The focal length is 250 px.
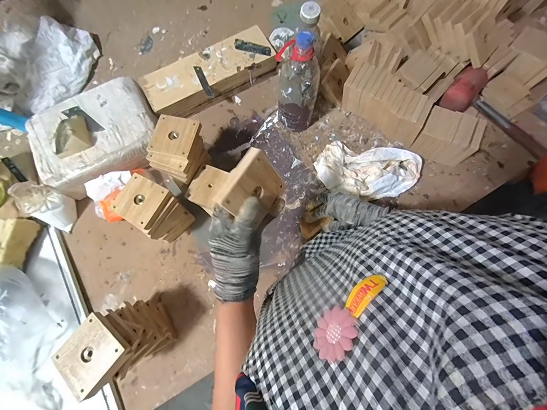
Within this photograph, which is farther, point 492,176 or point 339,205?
point 492,176

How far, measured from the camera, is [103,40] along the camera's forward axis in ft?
2.39

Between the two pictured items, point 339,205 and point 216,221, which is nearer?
point 216,221

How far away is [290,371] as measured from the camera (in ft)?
0.61

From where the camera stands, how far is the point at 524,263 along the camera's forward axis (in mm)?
157

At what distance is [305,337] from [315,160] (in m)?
0.49

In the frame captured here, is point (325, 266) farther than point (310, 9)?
No

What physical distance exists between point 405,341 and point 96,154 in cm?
63.8

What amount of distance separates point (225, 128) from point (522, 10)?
1006mm

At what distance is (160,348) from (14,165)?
57.7cm

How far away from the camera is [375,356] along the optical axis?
0.16 metres

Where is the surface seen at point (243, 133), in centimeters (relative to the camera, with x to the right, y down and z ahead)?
(-8.0, -18.9, 65.5)

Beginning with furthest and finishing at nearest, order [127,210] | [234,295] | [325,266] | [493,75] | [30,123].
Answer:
[493,75], [30,123], [127,210], [234,295], [325,266]

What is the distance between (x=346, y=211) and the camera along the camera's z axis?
1.526 feet

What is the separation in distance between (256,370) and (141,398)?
1.425 feet

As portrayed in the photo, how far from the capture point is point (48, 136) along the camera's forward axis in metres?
0.55

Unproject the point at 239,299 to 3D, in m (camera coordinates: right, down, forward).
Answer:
(-0.043, 0.121, 0.315)

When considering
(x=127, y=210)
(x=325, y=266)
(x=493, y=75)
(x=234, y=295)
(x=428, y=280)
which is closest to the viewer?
(x=428, y=280)

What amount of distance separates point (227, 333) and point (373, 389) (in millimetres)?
217

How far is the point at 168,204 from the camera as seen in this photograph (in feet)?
1.51

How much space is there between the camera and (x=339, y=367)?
0.17 meters

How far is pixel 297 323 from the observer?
217 mm

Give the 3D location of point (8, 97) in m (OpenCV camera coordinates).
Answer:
(-0.740, -0.300, 0.688)
